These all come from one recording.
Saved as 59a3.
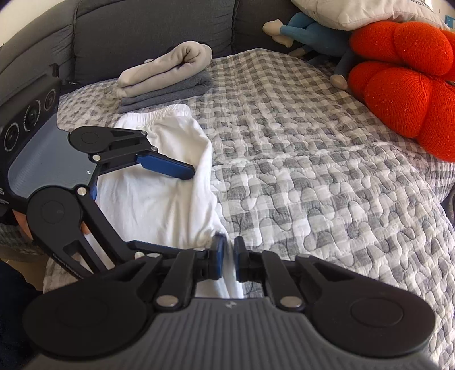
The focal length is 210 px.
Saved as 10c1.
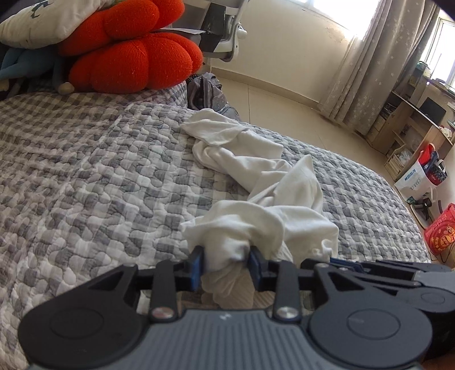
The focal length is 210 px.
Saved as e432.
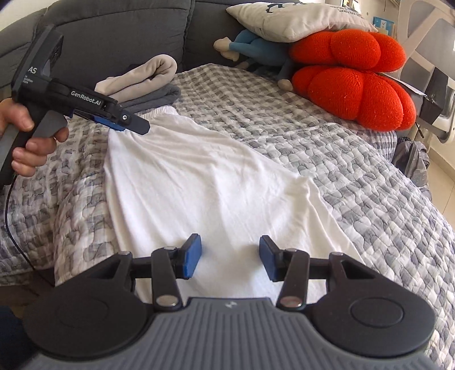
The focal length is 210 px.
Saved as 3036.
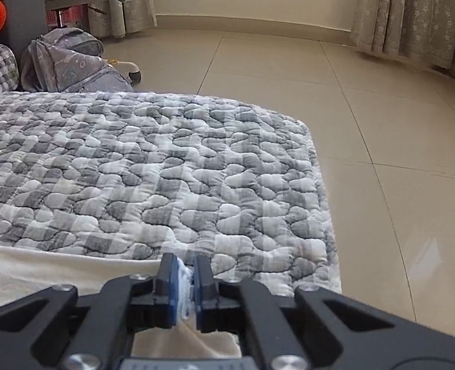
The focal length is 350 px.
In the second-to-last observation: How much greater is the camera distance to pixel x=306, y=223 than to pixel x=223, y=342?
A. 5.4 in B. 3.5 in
A.
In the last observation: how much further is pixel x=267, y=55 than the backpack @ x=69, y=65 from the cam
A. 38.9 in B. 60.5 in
A.
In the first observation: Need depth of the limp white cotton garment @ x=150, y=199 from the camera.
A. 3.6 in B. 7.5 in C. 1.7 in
B.
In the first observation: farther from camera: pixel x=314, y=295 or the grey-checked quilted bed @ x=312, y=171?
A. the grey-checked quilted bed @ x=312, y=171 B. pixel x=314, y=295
A.
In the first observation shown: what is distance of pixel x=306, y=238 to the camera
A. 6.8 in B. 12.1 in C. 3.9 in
A.
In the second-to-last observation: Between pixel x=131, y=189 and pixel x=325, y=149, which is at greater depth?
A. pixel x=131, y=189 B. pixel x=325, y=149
B.
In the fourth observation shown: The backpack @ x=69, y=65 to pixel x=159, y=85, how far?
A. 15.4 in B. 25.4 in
B.
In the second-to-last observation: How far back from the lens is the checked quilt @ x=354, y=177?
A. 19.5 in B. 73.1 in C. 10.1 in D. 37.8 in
C.
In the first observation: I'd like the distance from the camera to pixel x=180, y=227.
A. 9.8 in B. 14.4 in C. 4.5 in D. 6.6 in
D.
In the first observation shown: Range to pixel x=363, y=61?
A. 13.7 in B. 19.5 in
A.
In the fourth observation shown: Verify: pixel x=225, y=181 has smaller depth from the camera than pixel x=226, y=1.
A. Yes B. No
A.
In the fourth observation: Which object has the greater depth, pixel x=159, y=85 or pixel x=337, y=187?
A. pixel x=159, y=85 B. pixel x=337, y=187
A.
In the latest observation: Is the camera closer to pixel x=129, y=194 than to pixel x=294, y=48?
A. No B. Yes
B.
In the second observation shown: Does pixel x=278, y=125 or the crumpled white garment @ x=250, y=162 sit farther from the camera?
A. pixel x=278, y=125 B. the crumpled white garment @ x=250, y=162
A.
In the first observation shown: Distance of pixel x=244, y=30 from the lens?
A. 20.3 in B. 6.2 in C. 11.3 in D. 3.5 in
A.
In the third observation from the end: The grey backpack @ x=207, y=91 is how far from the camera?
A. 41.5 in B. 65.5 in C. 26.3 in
C.
